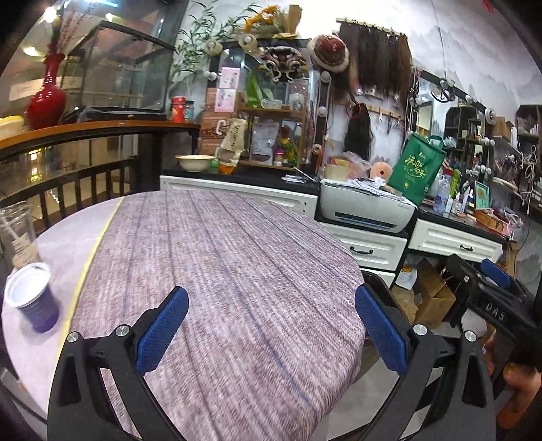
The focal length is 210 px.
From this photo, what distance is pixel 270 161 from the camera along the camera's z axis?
1.020 meters

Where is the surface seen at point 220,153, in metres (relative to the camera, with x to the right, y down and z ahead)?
(-0.246, -0.353, 0.931)

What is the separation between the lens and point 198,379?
0.146 meters

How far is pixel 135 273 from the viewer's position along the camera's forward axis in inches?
10.50

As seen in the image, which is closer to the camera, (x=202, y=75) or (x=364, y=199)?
(x=364, y=199)

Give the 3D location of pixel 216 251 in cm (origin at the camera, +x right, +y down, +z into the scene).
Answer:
(-9.9, 4.3, 36.7)

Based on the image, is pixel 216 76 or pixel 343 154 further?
pixel 216 76

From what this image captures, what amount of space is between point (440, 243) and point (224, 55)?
5.424 feet

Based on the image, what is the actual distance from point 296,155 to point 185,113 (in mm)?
714

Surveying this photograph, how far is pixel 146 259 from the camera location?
0.304 m

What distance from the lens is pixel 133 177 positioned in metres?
1.361

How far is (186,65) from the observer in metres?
1.028

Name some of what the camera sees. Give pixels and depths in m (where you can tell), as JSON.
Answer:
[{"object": "white printer", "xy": [368, 210], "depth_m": 0.766}, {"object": "clear plastic cup", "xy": [15, 234]}, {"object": "green bag", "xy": [418, 166], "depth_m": 0.754}, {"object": "purple paper cup", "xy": [32, 299]}]

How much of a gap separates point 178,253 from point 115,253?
0.128 metres

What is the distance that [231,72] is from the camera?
97.3 cm

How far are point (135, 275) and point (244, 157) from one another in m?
0.924

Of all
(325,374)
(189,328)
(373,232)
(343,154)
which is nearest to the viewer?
(325,374)

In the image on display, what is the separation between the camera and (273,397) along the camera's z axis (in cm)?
14.1
